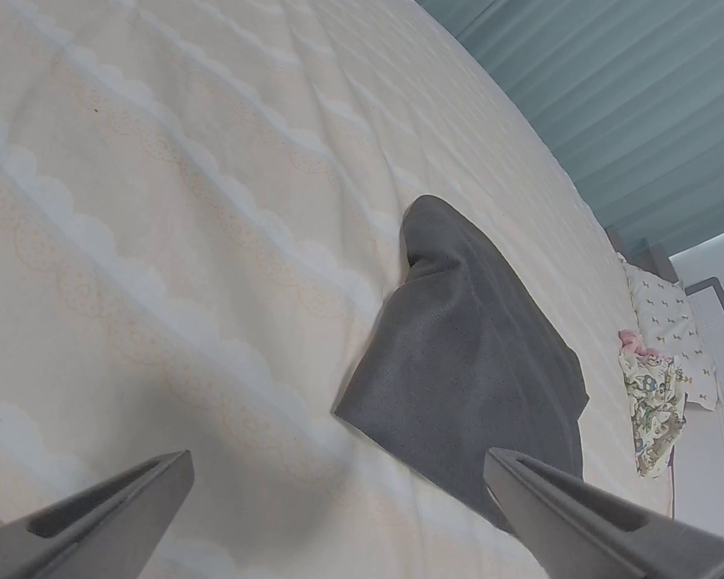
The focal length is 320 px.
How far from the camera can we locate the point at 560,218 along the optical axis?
26.59 inches

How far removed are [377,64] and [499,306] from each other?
13.45 inches

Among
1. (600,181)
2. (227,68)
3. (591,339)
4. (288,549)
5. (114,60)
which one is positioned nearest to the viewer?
(288,549)

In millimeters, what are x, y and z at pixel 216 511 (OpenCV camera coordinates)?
(-55, 86, 99)

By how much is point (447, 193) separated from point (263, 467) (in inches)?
11.68

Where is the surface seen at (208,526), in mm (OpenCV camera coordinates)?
(-58, 91, 95)

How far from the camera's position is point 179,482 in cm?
7.7

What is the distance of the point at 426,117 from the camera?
378 millimetres

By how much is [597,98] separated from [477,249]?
1.575 m

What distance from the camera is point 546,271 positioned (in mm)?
442

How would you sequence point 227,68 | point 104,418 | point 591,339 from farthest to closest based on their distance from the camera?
1. point 591,339
2. point 227,68
3. point 104,418

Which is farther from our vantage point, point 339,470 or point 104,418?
point 339,470

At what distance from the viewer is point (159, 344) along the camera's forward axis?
4.34 inches

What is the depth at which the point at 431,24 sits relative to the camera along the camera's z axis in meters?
0.825

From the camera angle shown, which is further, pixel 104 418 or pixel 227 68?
pixel 227 68

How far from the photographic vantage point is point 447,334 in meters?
0.182

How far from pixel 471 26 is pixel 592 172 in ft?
3.023

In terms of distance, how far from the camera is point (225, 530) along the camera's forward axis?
0.323 feet

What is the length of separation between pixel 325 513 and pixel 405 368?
0.267 ft

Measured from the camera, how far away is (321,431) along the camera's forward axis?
0.139 m

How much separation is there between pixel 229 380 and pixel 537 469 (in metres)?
0.114

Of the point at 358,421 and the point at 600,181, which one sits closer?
the point at 358,421

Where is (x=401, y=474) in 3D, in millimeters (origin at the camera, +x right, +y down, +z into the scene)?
(23, 100, 156)
